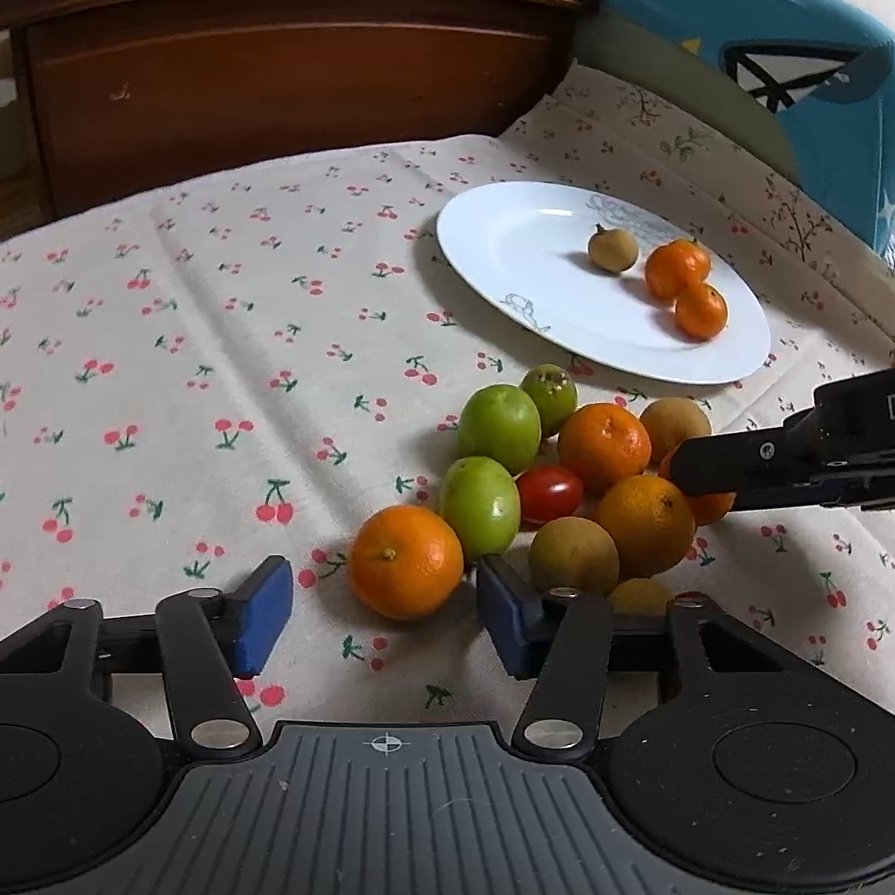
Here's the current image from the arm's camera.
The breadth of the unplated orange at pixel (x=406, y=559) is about 31 mm.
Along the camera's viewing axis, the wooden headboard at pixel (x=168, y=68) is 310 mm out.
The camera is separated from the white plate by 318 mm.
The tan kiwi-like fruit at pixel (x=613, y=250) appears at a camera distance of 296 mm.
